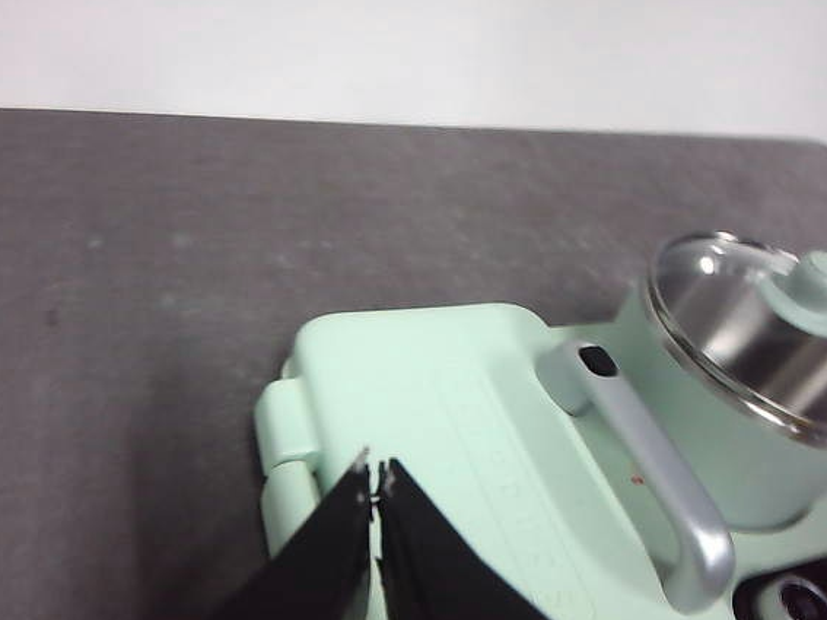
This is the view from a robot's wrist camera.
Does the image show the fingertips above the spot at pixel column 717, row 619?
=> Yes.
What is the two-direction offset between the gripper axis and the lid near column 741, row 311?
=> 217 millimetres to the right, then 60 millimetres down.
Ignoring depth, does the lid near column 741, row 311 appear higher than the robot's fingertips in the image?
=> Yes.
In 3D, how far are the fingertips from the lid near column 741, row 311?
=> About 342 millimetres.
